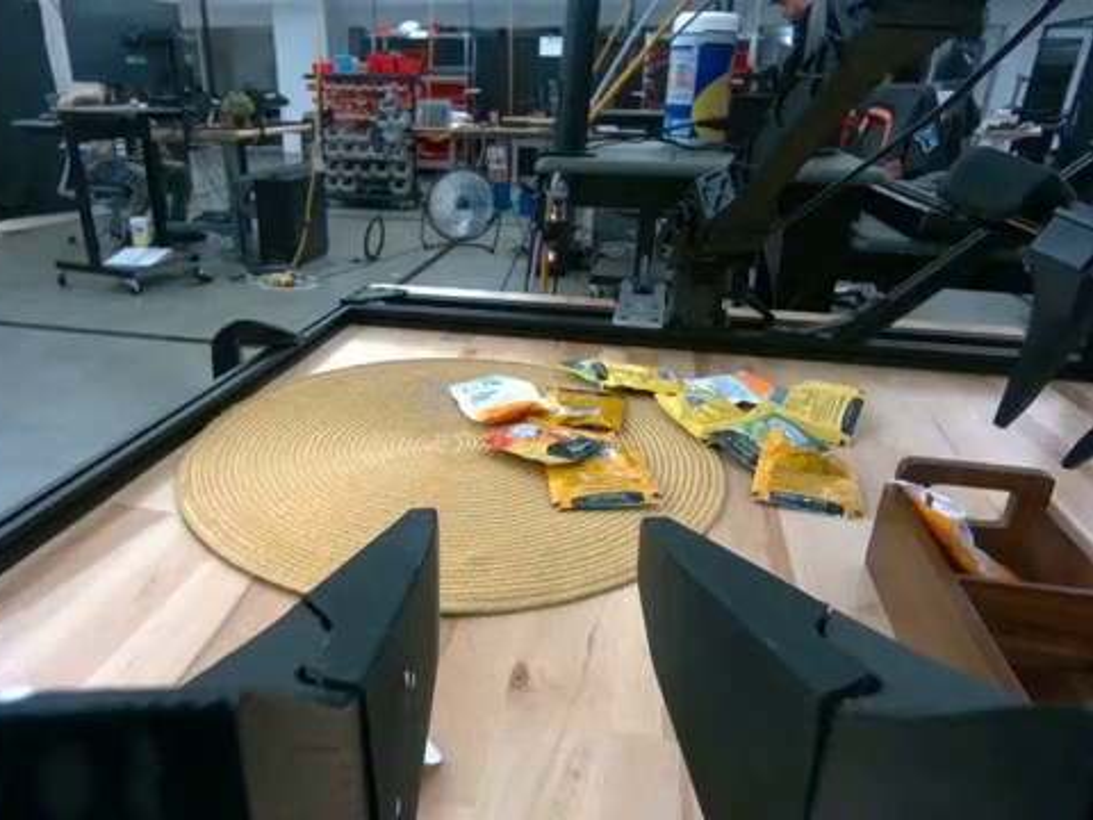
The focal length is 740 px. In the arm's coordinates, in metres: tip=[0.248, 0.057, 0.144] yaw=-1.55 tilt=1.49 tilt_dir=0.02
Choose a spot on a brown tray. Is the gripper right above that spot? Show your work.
Brown tray: at (1050, 636)
Where the gripper would land: below the image
Offset right in the image ≈ 0.236 m
Offset up in the image ≈ 0.156 m
Image right, in the arm's axes = (cos(yaw), sin(yaw)) = (cos(-1.55), sin(-1.55)) = (0.021, -1.000)
Image up, in the arm's axes = (-sin(yaw), cos(yaw)) = (1.000, 0.021)
Move = offset right · image right + offset up · image up = 0.236 · (0.021, -1.000) + 0.156 · (1.000, 0.021) = (0.161, -0.233) m
Goal = tip + move = (0.248, 0.057) + (0.161, -0.233) = (0.409, -0.176) m
Distance to move = √(0.161² + (-0.233)²) = 0.283 m
Lined up (within 0.02 m)? 0.283 ≥ 0.02, so no
